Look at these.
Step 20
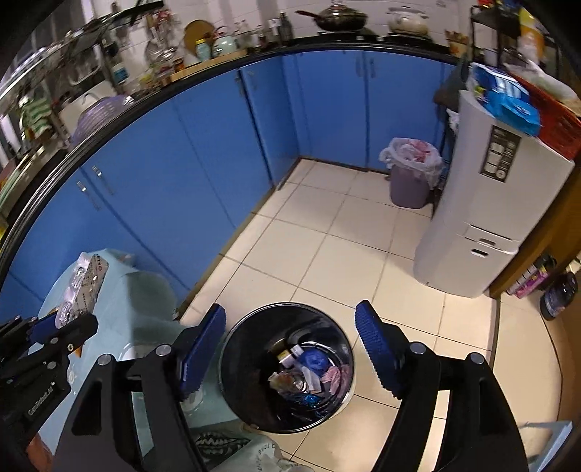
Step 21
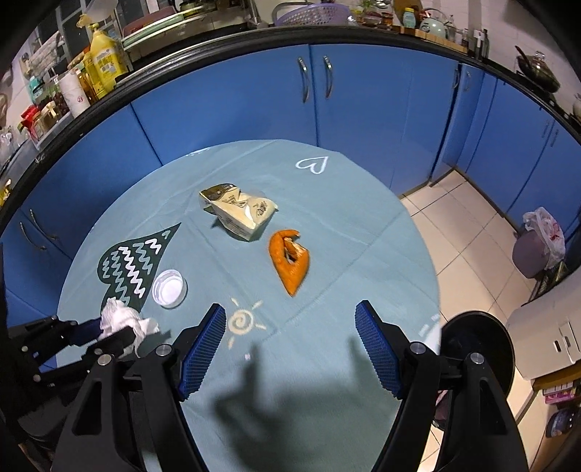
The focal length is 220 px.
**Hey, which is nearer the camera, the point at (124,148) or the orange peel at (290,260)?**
the orange peel at (290,260)

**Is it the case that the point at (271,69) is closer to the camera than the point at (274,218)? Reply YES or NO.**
NO

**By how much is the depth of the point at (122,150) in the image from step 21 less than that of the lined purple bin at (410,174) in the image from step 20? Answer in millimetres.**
566 millimetres

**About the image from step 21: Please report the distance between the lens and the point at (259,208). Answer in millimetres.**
240 millimetres

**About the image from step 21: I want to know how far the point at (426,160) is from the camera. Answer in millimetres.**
882 millimetres

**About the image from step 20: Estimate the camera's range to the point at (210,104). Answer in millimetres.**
694 millimetres

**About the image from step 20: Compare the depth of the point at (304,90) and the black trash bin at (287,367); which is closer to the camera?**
the black trash bin at (287,367)

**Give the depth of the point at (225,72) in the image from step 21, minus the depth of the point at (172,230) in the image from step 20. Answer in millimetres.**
-443 millimetres

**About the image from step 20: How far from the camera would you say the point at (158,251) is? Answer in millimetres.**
721 millimetres

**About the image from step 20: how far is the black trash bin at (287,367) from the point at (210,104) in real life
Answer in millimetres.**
921 millimetres

